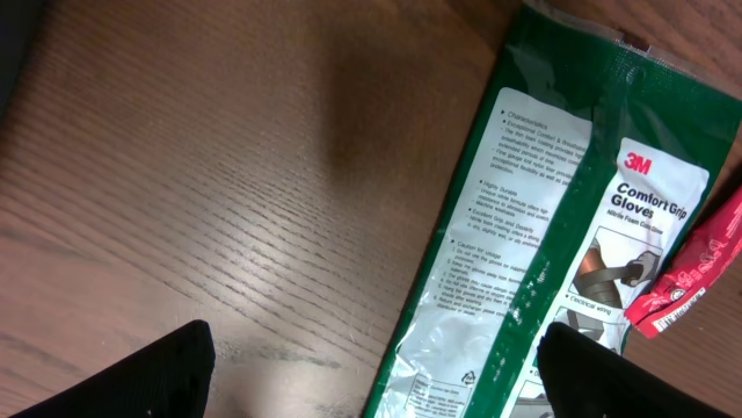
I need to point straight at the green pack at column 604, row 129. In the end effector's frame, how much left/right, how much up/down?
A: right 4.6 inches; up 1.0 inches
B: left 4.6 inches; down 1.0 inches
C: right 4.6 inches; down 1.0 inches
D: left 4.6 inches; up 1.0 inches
A: right 4.6 inches; up 1.0 inches
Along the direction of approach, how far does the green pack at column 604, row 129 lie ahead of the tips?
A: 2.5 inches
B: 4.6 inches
B: 4.6 inches
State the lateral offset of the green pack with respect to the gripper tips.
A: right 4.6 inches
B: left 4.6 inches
A: right 4.6 inches
